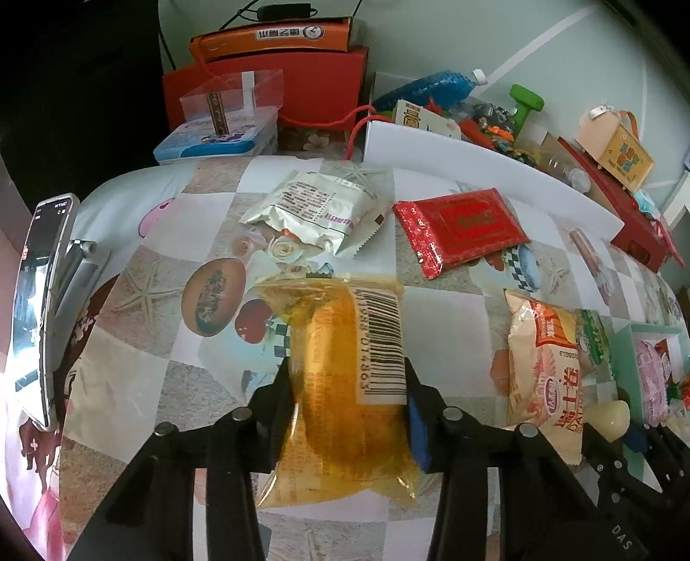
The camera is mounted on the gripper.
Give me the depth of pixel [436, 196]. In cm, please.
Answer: It's 19.3 centimeters away.
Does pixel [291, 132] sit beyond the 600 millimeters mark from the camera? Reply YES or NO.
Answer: NO.
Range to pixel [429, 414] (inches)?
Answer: Maybe 3.1 inches.
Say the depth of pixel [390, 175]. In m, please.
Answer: Looks like 0.202 meters.
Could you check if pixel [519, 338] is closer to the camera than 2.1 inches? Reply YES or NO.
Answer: NO.
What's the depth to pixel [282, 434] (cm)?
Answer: It's 7.6 centimeters away.
